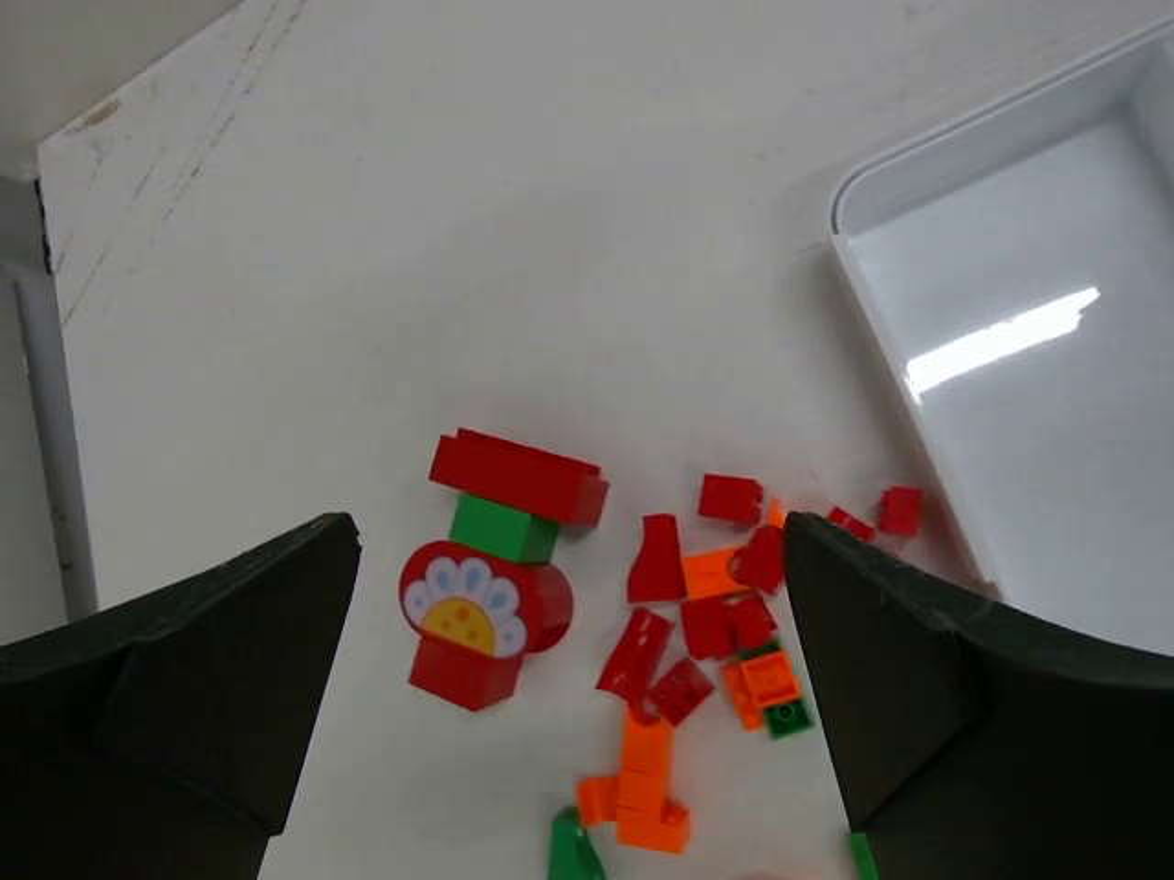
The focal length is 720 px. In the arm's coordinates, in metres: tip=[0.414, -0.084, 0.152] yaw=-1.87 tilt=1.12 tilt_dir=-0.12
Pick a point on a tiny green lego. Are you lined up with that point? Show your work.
Tiny green lego: pixel (789, 719)
Spot straight below the gripper: (691, 556)
Offset right in the image ~ 0.031 m
Offset up in the image ~ -0.056 m
Image right, in the arm's axes = (cos(yaw), sin(yaw)) = (cos(-1.87), sin(-1.87)) = (-0.295, -0.956)
Image up, in the arm's axes = (-sin(yaw), cos(yaw)) = (0.956, -0.295)
Move = offset right * image right + offset up * image up = 0.031 * (-0.295, -0.956) + (-0.056) * (0.956, -0.295) = (-0.063, -0.013) m
New position = tip + move = (0.414, -0.084) + (-0.063, -0.013) = (0.351, -0.097) m
Length of the move = sqrt((-0.063)**2 + (-0.013)**2) = 0.064 m
Lined up (within 0.02 m)? 0.064 >= 0.02, so no
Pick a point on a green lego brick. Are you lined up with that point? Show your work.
Green lego brick: pixel (516, 536)
Spot straight below the gripper: (691, 556)
Offset right in the image ~ -0.062 m
Offset up in the image ~ 0.008 m
Image right, in the arm's axes = (cos(yaw), sin(yaw)) = (cos(-1.87), sin(-1.87)) = (-0.295, -0.956)
Image up, in the arm's axes = (-sin(yaw), cos(yaw)) = (0.956, -0.295)
Move = offset right * image right + offset up * image up = -0.062 * (-0.295, -0.956) + 0.008 * (0.956, -0.295) = (0.026, 0.057) m
New position = tip + move = (0.414, -0.084) + (0.026, 0.057) = (0.440, -0.027) m
Length of the move = sqrt(0.026**2 + 0.057**2) = 0.063 m
Lined up (within 0.02 m)? 0.063 >= 0.02, so no
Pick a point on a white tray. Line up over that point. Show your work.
White tray: pixel (1004, 248)
Spot straight below the gripper: (691, 556)
Offset right in the image ~ 0.113 m
Offset up in the image ~ 0.102 m
Image right, in the arm's axes = (cos(yaw), sin(yaw)) = (cos(-1.87), sin(-1.87)) = (-0.295, -0.956)
Image up, in the arm's axes = (-sin(yaw), cos(yaw)) = (0.956, -0.295)
Move = offset right * image right + offset up * image up = 0.113 * (-0.295, -0.956) + 0.102 * (0.956, -0.295) = (0.064, -0.138) m
New position = tip + move = (0.414, -0.084) + (0.064, -0.138) = (0.478, -0.222) m
Length of the move = sqrt(0.064**2 + (-0.138)**2) = 0.152 m
Lined up already (within 0.02 m)? 0.152 >= 0.02, so no
